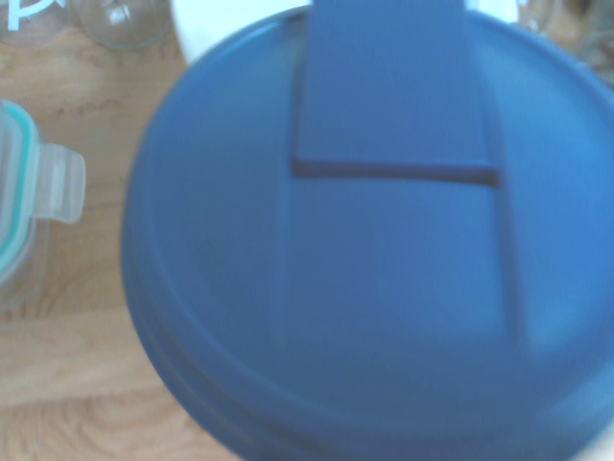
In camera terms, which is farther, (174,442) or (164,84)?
(164,84)

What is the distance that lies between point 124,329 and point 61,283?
5.3cm

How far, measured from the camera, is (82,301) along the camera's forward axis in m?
0.362

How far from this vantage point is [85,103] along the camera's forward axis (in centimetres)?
43.6

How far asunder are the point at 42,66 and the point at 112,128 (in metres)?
0.087

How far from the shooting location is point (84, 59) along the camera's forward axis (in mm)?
458

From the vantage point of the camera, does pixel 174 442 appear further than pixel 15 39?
No

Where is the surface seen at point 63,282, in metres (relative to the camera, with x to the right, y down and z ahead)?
(-0.153, 0.036, 0.367)

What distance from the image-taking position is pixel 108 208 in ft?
1.289

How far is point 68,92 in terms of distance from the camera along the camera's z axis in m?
0.441

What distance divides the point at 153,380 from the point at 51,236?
122 millimetres

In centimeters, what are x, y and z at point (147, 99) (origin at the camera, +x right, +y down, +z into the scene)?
(-12.1, -9.4, 43.8)

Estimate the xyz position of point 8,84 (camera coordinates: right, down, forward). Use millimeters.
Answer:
(-227, -106, 445)

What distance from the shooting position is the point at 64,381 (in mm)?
338

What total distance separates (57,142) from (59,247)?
85 mm

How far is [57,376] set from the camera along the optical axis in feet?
1.113

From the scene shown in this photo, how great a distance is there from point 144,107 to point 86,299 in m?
0.153

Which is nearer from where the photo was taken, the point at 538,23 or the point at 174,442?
the point at 174,442

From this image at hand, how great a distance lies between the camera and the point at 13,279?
0.367 metres

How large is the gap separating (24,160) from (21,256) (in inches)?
2.29

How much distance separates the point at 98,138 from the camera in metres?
0.421
